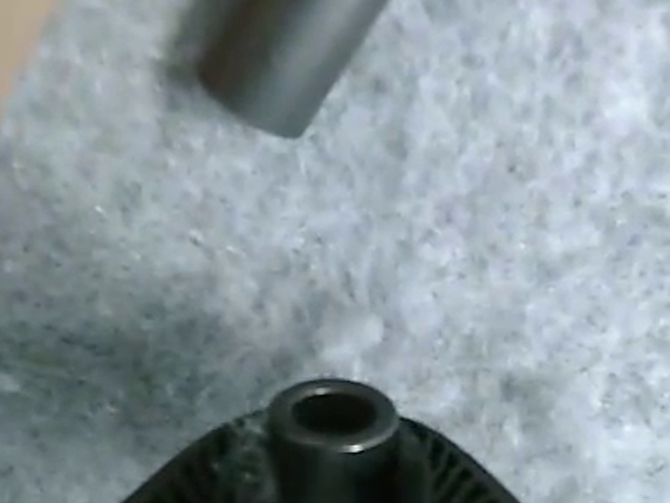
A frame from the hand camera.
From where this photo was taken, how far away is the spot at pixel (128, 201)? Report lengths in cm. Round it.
Looking through the camera, the spot at pixel (128, 201) is about 13 centimeters away.
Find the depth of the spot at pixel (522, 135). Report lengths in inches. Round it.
From where the picture was taken, the spot at pixel (522, 135) is about 5 inches away.
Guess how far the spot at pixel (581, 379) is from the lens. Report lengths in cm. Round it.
The distance from the camera to the spot at pixel (581, 379) is 15 centimeters.
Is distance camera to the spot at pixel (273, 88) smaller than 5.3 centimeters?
no
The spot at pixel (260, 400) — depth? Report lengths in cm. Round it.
The spot at pixel (260, 400) is at a depth of 15 centimeters.
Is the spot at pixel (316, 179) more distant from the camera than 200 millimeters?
no
